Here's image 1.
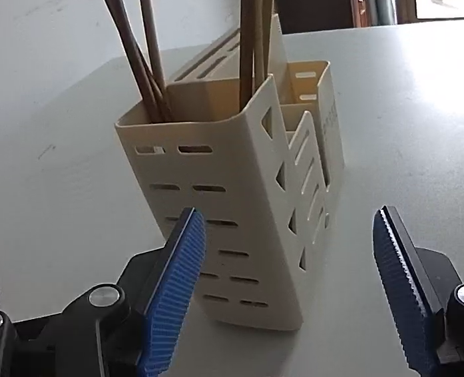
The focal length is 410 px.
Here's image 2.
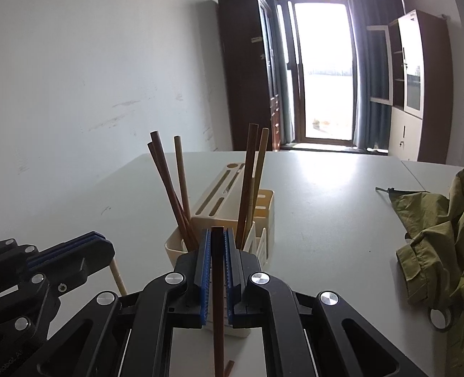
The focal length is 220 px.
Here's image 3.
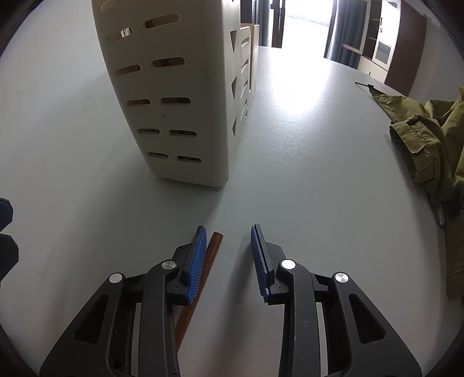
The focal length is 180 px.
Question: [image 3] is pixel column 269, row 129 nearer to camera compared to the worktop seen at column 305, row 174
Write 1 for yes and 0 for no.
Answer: 0

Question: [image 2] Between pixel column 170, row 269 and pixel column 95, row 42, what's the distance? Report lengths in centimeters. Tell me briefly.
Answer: My estimate is 98.4 cm.

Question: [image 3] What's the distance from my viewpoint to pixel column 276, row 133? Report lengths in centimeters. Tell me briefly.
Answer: It's 19.3 cm away.

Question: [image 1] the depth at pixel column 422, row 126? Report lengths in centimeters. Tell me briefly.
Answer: 42.8 cm.

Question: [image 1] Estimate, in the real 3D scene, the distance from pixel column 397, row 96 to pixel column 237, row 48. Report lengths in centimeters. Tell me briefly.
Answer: Roughly 31.4 cm in a straight line.

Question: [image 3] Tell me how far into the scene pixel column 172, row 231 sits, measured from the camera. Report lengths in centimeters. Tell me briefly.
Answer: Roughly 12.8 cm.

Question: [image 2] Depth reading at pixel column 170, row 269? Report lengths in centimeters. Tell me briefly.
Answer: About 37.5 cm from the camera.

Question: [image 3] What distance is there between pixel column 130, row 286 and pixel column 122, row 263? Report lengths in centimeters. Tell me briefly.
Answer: roughly 5.7 cm

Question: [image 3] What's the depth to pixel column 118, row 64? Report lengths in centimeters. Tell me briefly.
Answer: About 6.6 cm.

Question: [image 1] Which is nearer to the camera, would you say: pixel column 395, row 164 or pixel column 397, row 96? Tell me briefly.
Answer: Pixel column 395, row 164 sits closer.

